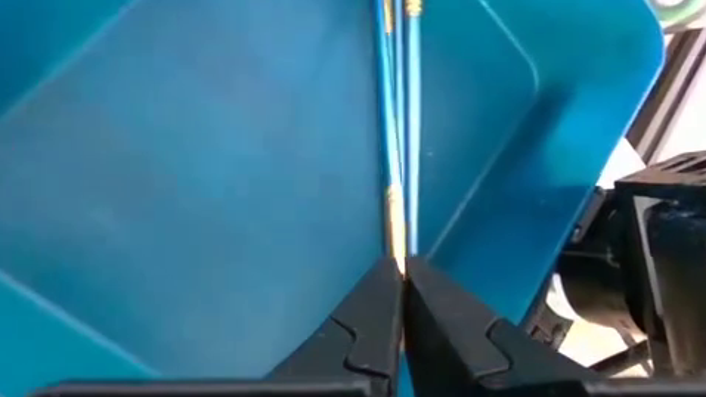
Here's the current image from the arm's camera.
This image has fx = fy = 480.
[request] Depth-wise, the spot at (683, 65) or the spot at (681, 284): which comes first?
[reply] The spot at (681, 284) is closer.
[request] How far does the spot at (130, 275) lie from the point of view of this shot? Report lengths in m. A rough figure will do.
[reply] Close to 0.18 meters.
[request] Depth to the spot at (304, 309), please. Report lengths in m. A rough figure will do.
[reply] The camera is 0.21 meters from the spot at (304, 309).
